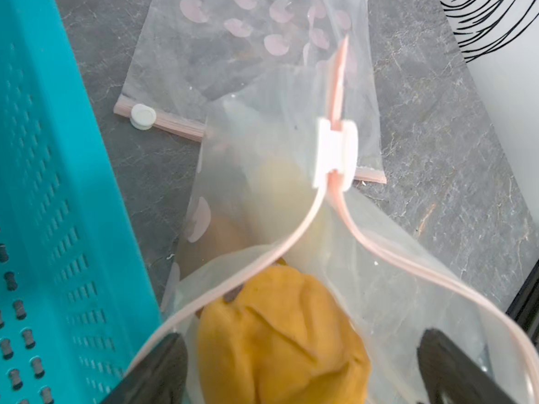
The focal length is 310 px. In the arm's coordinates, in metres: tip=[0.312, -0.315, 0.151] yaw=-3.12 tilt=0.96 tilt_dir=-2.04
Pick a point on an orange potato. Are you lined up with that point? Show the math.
Orange potato: at (282, 356)
Going straight down, the gripper lands at: (283, 346)
Error right in the image ≈ 0.000 m
Error up in the image ≈ -0.003 m
Image right, in the arm's axes = (cos(yaw), sin(yaw)) = (cos(-3.12), sin(-3.12)) = (-1.000, -0.022)
Image up, in the arm's axes = (-sin(yaw), cos(yaw)) = (0.022, -1.000)
Move = error right × image right + error up × image up = 0.000 × (-1.000, -0.022) + (-0.003) × (0.022, -1.000) = (0.000, 0.003) m
Target = tip + move = (0.312, -0.315) + (0.000, 0.003) = (0.312, -0.312) m
Distance to move = √(0.000² + 0.003²) = 0.003 m
Lined up (within 0.02 m)? 0.003 < 0.02, so yes
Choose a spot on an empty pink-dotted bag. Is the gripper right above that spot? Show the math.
Empty pink-dotted bag: at (245, 18)
Going straight down, the gripper lands at: (283, 346)
Error right in the image ≈ 0.027 m (measured in the arm's xy plane; from this camera angle, the point appears left of the landing spot)
Error up in the image ≈ 0.248 m
Image right, in the arm's axes = (cos(yaw), sin(yaw)) = (cos(-3.12), sin(-3.12)) = (-1.000, -0.022)
Image up, in the arm's axes = (-sin(yaw), cos(yaw)) = (0.022, -1.000)
Move = error right × image right + error up × image up = 0.027 × (-1.000, -0.022) + 0.248 × (0.022, -1.000) = (-0.022, -0.249) m
Target = tip + move = (0.312, -0.315) + (-0.022, -0.249) = (0.290, -0.564) m
Distance to move = √((-0.022)² + (-0.249)²) = 0.250 m
Lined up (within 0.02 m)? 0.250 ≥ 0.02, so no
